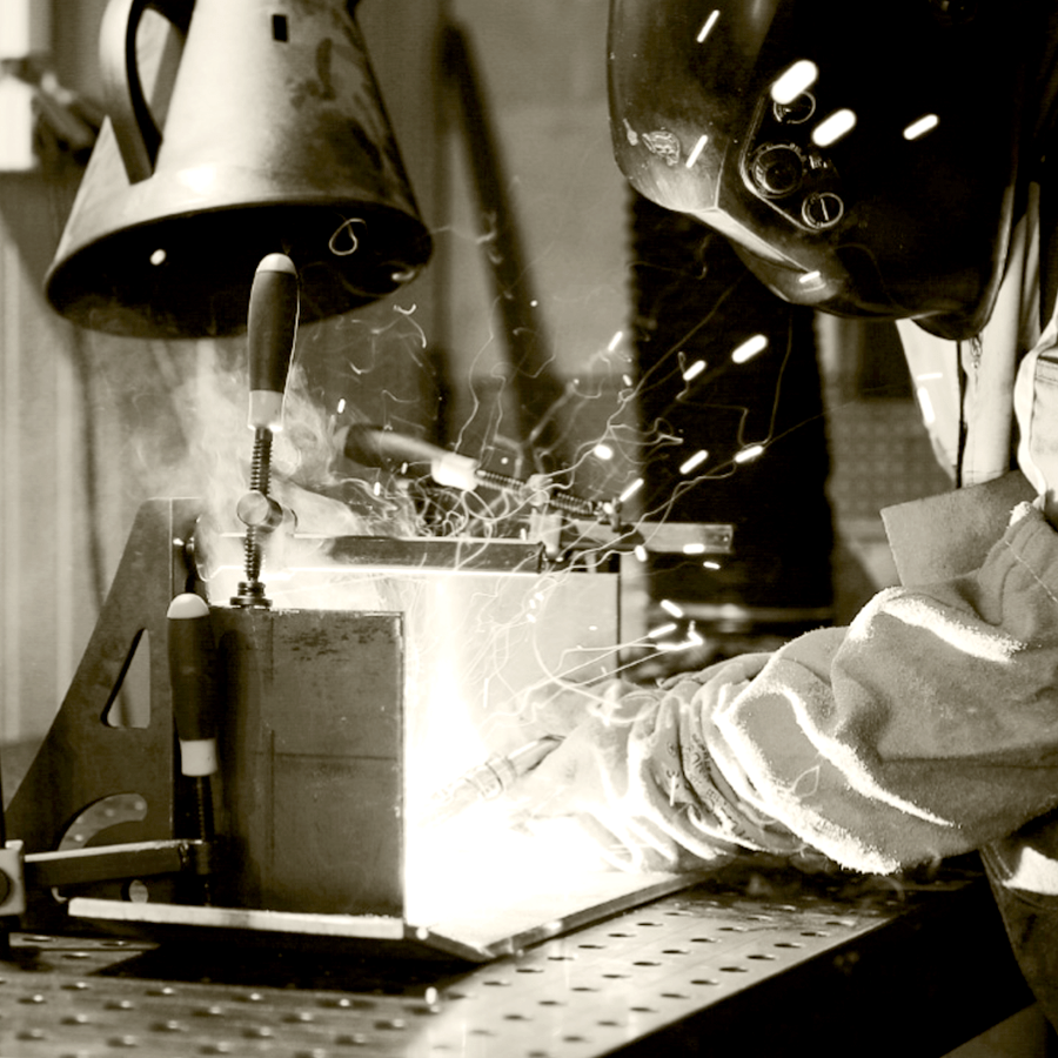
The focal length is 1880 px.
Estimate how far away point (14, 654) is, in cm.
193.9
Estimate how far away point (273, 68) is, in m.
1.636
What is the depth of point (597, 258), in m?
1.963
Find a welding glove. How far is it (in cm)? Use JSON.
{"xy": [653, 777], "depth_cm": 146.0}
